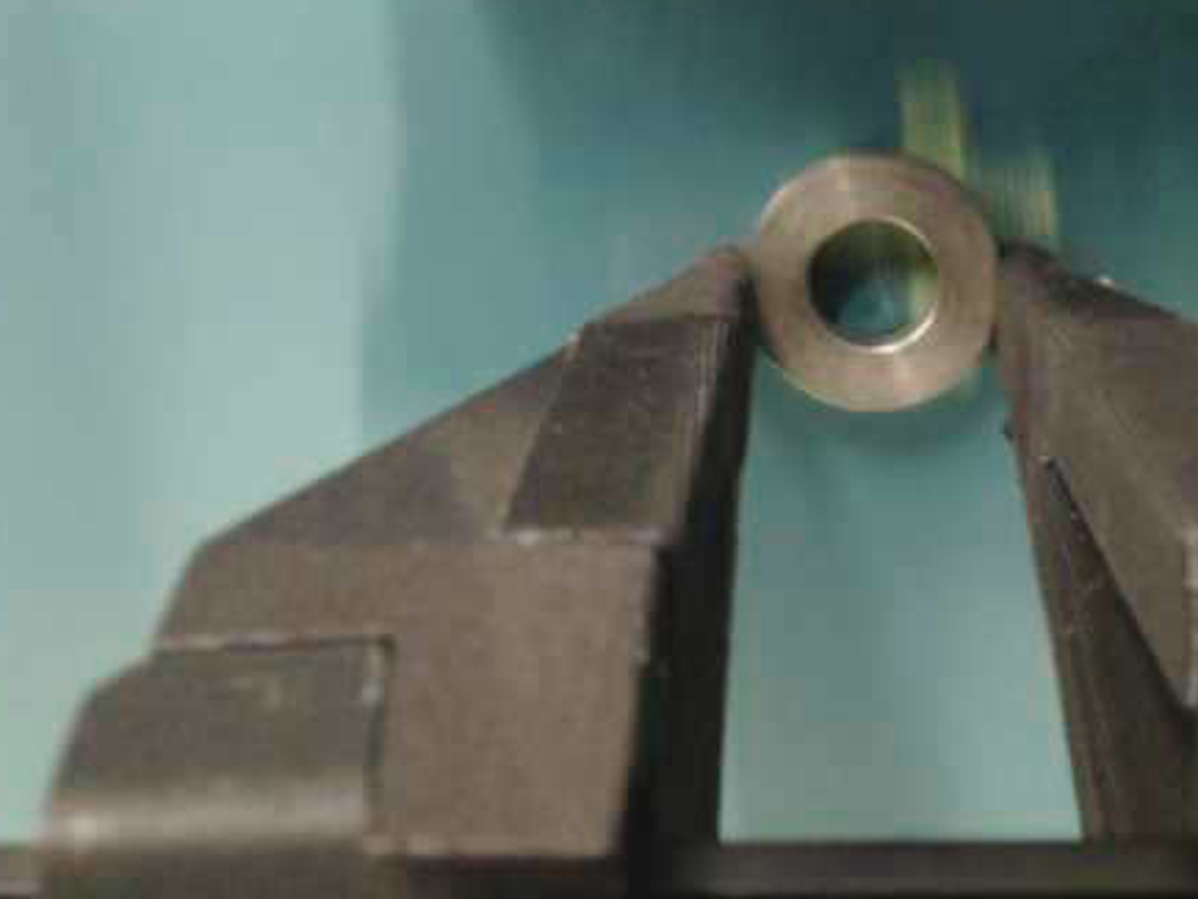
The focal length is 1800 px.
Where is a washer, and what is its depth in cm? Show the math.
Pixel: (881, 369)
Edge pixels: (867, 154), (881, 411)
Apparent size = √((881 − 867)² + (411 − 154)²) = 257 px
True size ≈ 2.3 cm
Depth = focal length × true size ÷ apparent size = 1800 × 2.3 ÷ 257 = 16.1 cm
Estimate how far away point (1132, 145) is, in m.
0.162
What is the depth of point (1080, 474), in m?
0.124
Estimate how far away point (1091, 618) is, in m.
0.125
